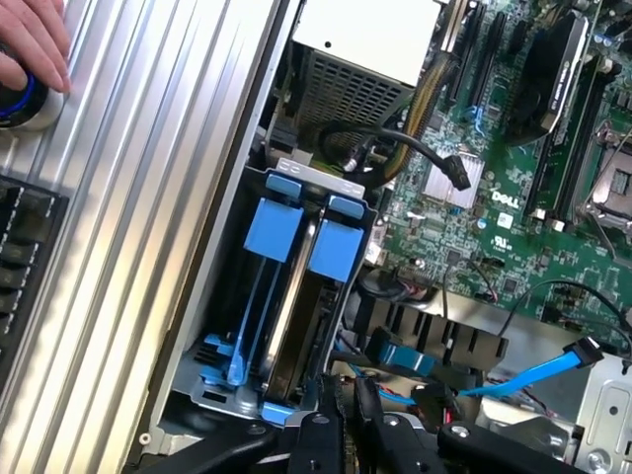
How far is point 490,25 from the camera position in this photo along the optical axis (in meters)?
0.342

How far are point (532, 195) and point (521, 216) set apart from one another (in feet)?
0.069

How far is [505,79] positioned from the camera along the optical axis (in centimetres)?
34.6

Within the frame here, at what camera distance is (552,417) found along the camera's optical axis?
0.268m

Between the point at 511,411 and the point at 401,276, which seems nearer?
the point at 511,411

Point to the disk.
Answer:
[334,250]

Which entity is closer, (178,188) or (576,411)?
(576,411)

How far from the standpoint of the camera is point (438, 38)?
1.091 feet

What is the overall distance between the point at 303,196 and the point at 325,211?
0.55 inches

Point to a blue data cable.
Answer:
[538,372]

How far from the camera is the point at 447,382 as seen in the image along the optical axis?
0.848ft

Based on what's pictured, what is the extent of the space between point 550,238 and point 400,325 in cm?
19.3

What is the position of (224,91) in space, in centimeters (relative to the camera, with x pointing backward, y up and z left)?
(-34.4, 13.4, 8.1)

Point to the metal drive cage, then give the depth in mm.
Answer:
(221, 326), 229 mm

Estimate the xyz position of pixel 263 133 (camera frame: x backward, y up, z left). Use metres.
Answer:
(-0.196, 0.055, 0.026)

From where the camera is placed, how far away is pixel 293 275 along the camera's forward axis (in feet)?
0.639

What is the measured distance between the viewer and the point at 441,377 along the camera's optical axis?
259 mm

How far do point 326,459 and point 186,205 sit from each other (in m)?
0.291

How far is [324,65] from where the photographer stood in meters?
0.190

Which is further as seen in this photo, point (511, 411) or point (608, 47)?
point (608, 47)
